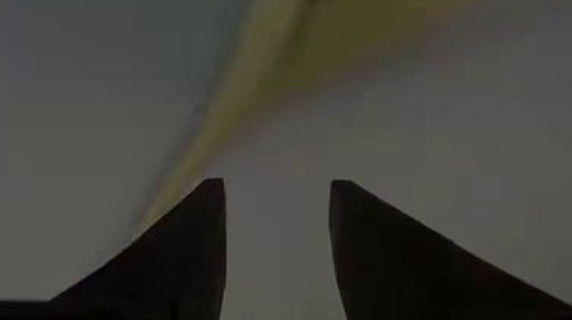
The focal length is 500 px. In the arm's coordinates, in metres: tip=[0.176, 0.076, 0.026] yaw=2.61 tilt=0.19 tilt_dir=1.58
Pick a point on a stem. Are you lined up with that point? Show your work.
Stem: pixel (261, 65)
Spot straight below the gripper: (259, 112)
Gap right in the picture ≈ 0.000 m
Gap up in the picture ≈ 0.014 m
Picture right, in the arm's axes = (cos(yaw), sin(yaw)) = (cos(2.61), sin(2.61)) = (-0.862, 0.507)
Picture up, in the arm's axes = (-sin(yaw), cos(yaw)) = (-0.507, -0.862)
Move = gap right × picture right + gap up × picture up = 0.000 × (-0.862, 0.507) + 0.014 × (-0.507, -0.862) = (-0.007, -0.012) m
Target = tip + move = (0.176, 0.076) + (-0.007, -0.012) = (0.169, 0.064) m
Distance to move = √((-0.007)² + (-0.012)²) = 0.014 m
Lined up (within 0.02 m)? 0.014 < 0.02, so yes
